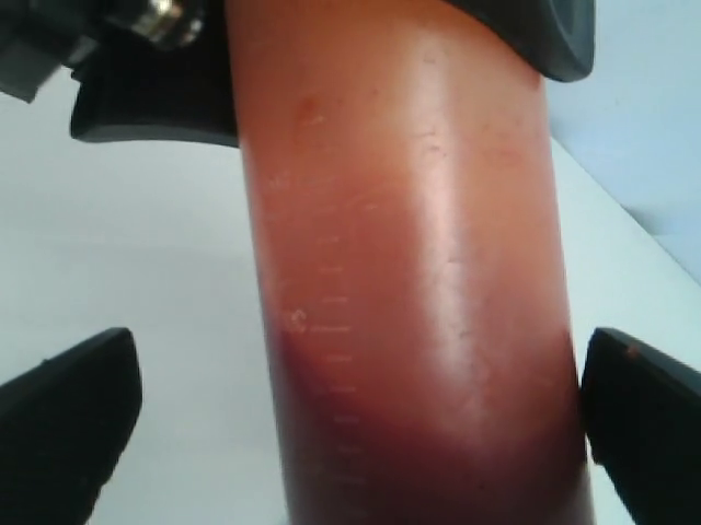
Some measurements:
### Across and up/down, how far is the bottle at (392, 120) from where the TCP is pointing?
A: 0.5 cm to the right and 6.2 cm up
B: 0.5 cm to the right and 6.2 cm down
A

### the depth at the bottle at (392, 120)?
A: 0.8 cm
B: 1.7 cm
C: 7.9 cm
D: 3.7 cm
C

